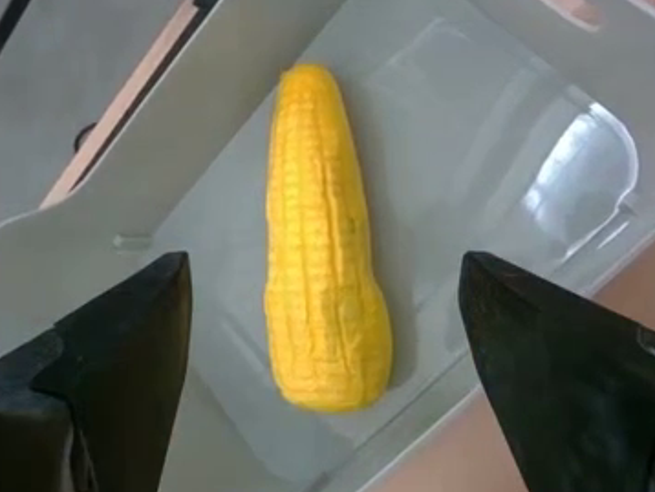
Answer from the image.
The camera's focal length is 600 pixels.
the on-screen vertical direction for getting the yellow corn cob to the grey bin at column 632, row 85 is up
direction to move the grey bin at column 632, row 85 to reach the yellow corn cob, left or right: left
